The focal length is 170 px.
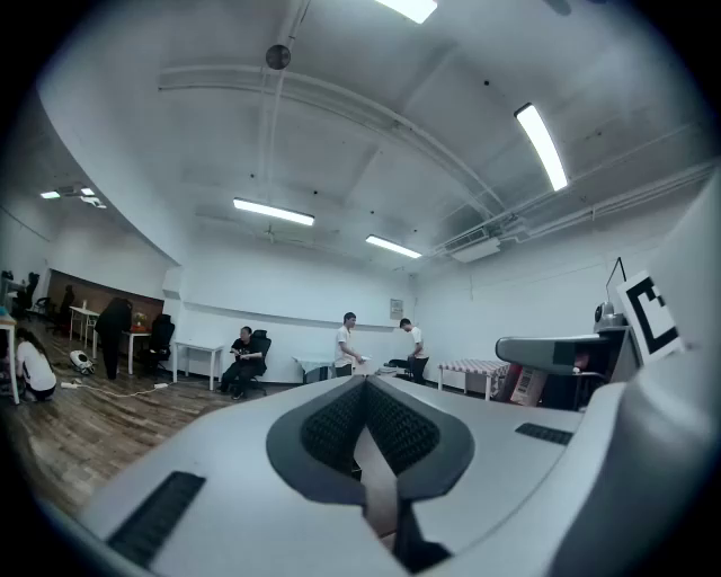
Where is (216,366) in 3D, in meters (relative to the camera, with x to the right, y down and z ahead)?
(-3.084, 1.614, 2.736)

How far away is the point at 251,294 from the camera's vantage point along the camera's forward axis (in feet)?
11.034

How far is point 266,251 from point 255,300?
1.165 metres

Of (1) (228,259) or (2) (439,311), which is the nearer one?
(1) (228,259)

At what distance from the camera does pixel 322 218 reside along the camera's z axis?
3.424 m

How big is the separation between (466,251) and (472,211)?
853 mm

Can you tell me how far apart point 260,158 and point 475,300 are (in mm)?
5002

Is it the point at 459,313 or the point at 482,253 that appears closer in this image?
the point at 482,253

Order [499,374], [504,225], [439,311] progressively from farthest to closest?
1. [439,311]
2. [504,225]
3. [499,374]

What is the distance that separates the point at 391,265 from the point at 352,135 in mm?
3487

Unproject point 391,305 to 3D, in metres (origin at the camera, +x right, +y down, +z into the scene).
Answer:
(0.802, 0.472, 4.937)

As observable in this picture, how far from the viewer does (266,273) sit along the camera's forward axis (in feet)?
11.762

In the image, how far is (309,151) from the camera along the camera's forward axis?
2040 mm

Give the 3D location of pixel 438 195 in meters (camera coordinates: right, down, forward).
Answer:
(1.355, -1.718, 2.723)

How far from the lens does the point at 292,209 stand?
10.301 feet

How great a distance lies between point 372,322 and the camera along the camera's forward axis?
455.5 cm

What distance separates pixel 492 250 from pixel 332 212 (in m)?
3.484

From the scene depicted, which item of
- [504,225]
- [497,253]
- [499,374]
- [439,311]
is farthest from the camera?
[439,311]

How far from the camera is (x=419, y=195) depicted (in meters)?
2.794

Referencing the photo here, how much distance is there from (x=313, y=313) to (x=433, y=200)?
11.547ft

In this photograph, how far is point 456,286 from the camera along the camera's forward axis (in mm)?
4104

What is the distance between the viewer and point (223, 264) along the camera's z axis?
3153 millimetres
